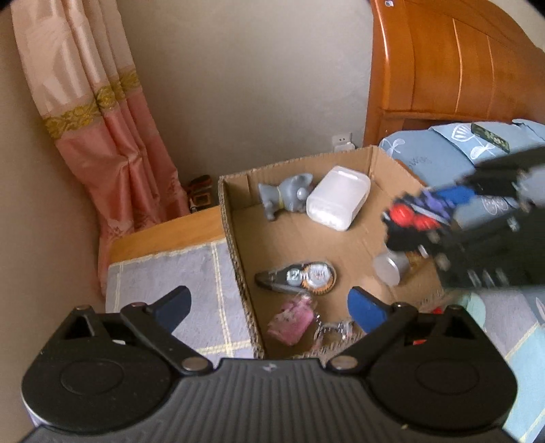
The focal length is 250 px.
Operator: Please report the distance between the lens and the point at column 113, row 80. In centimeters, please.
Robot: 39.9
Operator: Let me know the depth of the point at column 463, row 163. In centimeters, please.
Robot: 60.5
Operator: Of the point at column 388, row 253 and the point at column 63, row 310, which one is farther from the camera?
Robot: point at column 63, row 310
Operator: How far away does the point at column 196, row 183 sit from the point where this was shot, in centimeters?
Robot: 89.5
